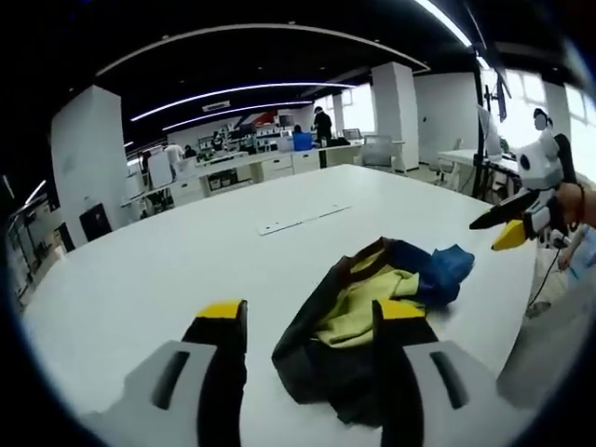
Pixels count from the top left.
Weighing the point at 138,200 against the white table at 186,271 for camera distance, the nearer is the white table at 186,271.
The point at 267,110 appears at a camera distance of 606 centimeters.
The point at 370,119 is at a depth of 503 centimeters.
